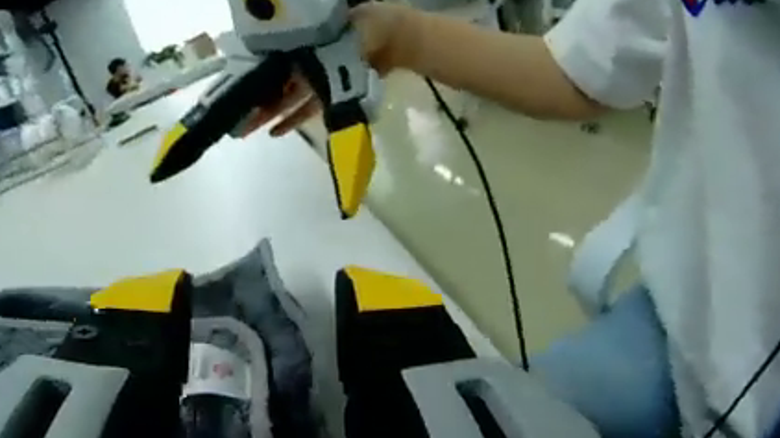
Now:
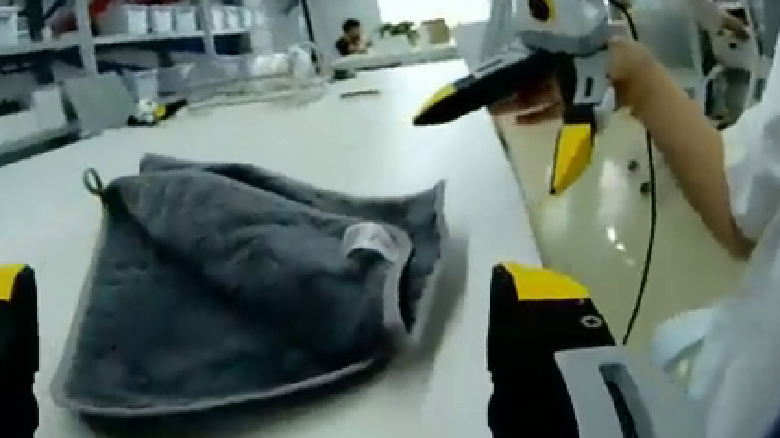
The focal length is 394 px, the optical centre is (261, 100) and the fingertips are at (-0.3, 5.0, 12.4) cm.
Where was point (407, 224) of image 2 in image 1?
[241, 310]
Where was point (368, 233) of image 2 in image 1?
[198, 365]
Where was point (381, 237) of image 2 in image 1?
[216, 363]
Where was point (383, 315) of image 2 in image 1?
out of view
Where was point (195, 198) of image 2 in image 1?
out of view
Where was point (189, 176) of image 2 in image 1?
out of view
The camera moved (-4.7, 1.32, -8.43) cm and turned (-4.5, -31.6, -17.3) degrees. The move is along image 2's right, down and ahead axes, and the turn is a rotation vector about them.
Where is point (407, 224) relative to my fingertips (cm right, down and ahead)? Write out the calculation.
Match in image 1: (241, 310)
Lens distortion: large, but it has little effect on this depth
With the camera's turn undone = (241, 310) rotated by (4.5, 31.6, 17.3) degrees = (404, 306)
Shift in y = 306 - 224 = 82 px
Pixels from centre = 306 - 100 = 206 px
Depth = (focal length · move down - pixels from centre · move ahead) / shift = (394 · 1.32 - 206 · (-8.43)) / 82 = (520.08 - (-1736.58)) / 82 = 2256.66 / 82 = 27.5 cm
Right of the camera ≈ 11.2 cm
Down from the camera ≈ 9.5 cm
From the fingertips = (right, down, depth) - fingertips = (11.2, 9.5, 27.5) - (-0.3, 5.0, 12.4) = (11.5, 4.5, 15.1) cm
Would the fingertips close on that exact spot? no
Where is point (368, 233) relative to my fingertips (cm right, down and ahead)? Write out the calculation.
Match in image 1: (198, 365)
Lens distortion: too large to triangulate
Depth by eye ≈ 23.3 cm
Right of the camera ≈ 6.8 cm
Down from the camera ≈ 8.5 cm
From the fingertips = (right, down, depth) - fingertips = (6.8, 8.5, 23.3) - (-0.3, 5.0, 12.4) = (7.1, 3.5, 10.9) cm
Would the fingertips close on that exact spot? no
